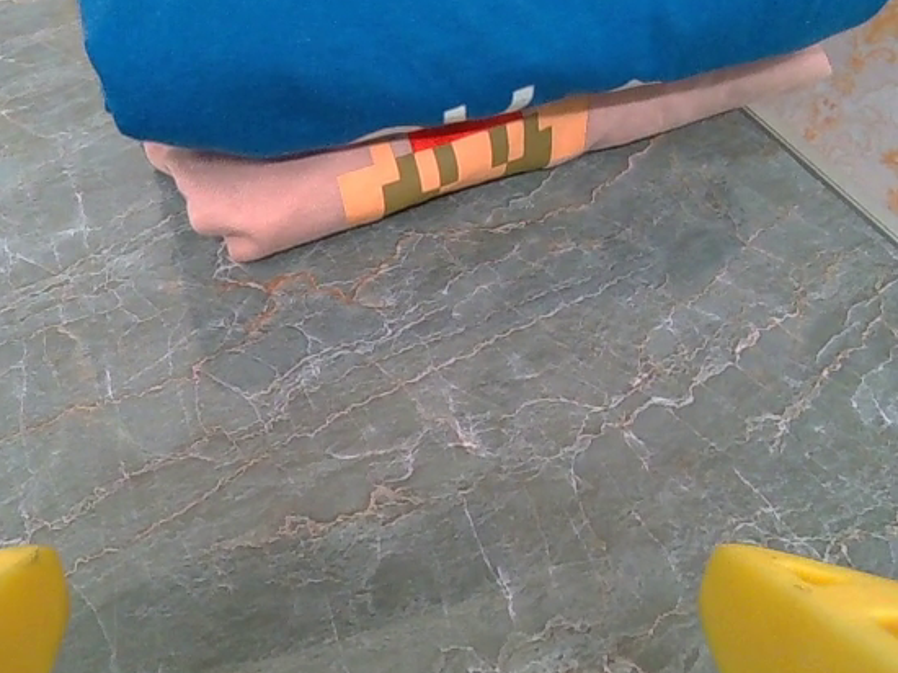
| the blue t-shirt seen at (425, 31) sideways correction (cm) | 1.2 to the right |
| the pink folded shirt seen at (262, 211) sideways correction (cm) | 3.8 to the left |
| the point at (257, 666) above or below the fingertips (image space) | below |
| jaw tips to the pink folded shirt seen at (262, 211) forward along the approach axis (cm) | 12.9 |
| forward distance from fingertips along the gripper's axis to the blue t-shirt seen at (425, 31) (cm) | 12.7 |
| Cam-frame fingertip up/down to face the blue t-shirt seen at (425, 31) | up |
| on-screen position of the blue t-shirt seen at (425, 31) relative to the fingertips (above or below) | above |
